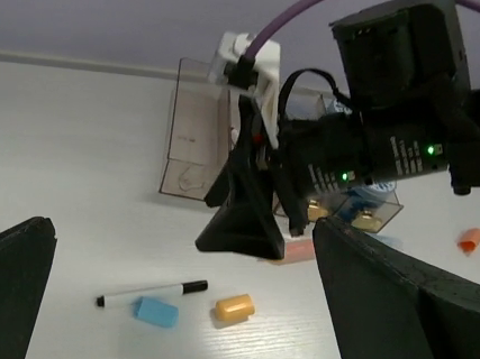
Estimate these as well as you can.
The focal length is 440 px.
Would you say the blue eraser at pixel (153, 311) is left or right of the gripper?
Left
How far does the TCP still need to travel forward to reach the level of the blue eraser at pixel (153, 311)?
Roughly 9.4 cm
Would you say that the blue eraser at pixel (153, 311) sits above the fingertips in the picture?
No
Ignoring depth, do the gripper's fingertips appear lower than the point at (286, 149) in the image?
Yes
